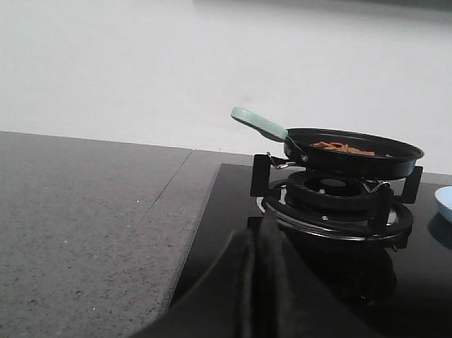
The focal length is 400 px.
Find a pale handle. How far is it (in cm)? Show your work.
Location: (257, 123)
Opposite edges: (231, 111), (285, 138)
Size in pixels = sqrt((285 - 231)**2 + (138 - 111)**2) = 60 px
Actual size ~ 6.1 cm
Depth = focal length * actual size / size in pixels = 400 * 6.1 / 60 = 40.7 cm
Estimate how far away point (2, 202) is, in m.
0.427
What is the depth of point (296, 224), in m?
0.416
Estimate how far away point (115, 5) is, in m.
0.664
